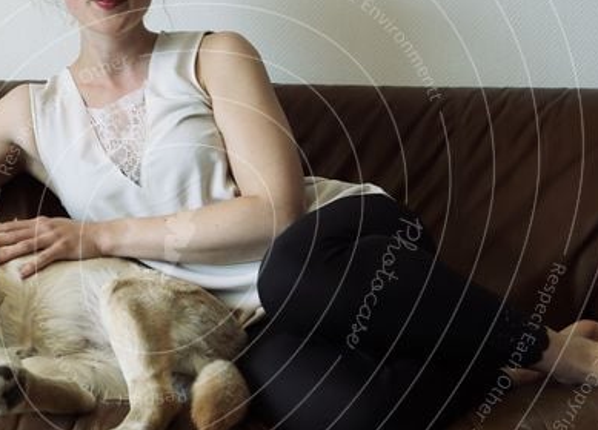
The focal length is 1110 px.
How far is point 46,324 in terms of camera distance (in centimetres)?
232

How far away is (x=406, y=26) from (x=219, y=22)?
1.77ft

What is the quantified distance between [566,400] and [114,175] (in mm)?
1093

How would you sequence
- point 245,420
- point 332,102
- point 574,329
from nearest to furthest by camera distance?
point 245,420 < point 574,329 < point 332,102

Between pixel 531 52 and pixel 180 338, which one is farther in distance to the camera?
pixel 531 52

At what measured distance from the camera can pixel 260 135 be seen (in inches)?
97.9

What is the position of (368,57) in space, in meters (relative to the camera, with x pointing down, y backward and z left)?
(-0.45, -3.29, -0.20)

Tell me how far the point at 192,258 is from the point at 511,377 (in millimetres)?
713

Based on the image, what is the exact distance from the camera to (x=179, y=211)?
98.3 inches

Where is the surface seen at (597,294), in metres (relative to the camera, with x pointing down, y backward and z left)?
(0.21, -2.98, -0.77)

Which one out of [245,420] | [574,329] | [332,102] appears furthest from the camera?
[332,102]

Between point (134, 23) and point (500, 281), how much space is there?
1153 mm

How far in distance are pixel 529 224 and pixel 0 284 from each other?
1.41 metres

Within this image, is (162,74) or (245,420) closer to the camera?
(245,420)

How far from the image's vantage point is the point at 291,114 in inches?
117

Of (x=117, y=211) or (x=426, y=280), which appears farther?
(x=117, y=211)

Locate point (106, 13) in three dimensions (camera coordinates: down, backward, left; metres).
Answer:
(-0.46, -2.53, 0.44)

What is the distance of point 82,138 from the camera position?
101 inches

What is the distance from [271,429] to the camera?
6.79 feet

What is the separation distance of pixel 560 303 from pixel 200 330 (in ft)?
3.67

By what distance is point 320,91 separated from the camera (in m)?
3.01

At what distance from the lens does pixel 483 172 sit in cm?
302

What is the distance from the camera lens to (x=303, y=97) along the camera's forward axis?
2.99 meters
